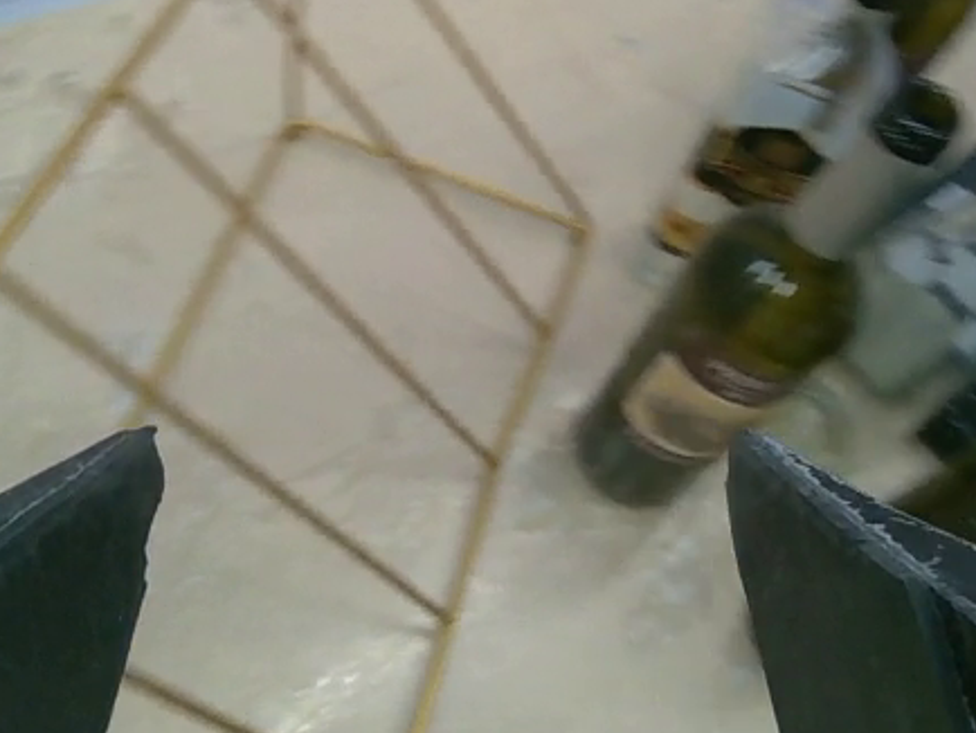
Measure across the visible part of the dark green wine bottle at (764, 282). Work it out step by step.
Real size ≈ 6.6 cm
Edge pixels: (713, 231), (834, 351)
Size in pixels = √((834 − 713)² + (351 − 231)²) = 170 px
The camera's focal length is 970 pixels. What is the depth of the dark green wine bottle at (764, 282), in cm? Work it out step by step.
Depth = focal length × real size ÷ size in pixels = 970 × 6.6 ÷ 170 = 37.7 cm
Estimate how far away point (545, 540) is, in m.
0.511
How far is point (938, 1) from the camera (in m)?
0.508
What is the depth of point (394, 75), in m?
0.656
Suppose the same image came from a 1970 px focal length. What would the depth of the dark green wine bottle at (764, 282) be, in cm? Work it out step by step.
Depth = focal length × real size ÷ size in pixels = 1970 × 6.6 ÷ 170 = 76.5 cm
